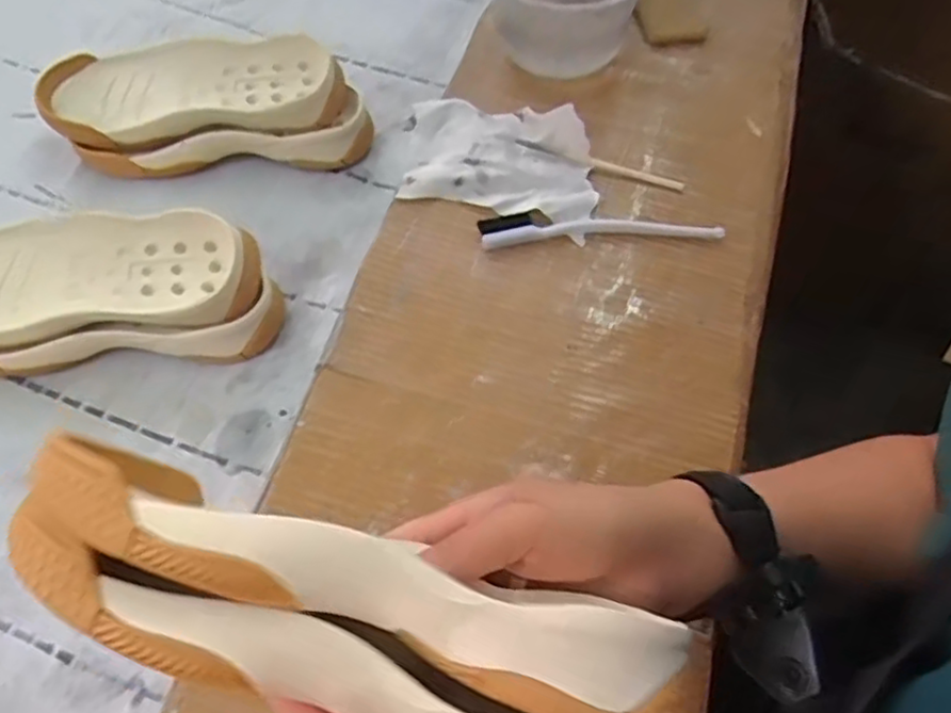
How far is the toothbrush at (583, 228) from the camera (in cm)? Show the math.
Edges: (481, 237), (722, 228)
Physical size parallel to the image plane: about 17.0 cm
Size in the image = sqrt((722 - 481)^2 + (237 - 228)^2) = 241 px
Focal length: about 730 px
Depth = focal length * physical size / size in the image = 730 * 17.0 / 241 = 51.5 cm
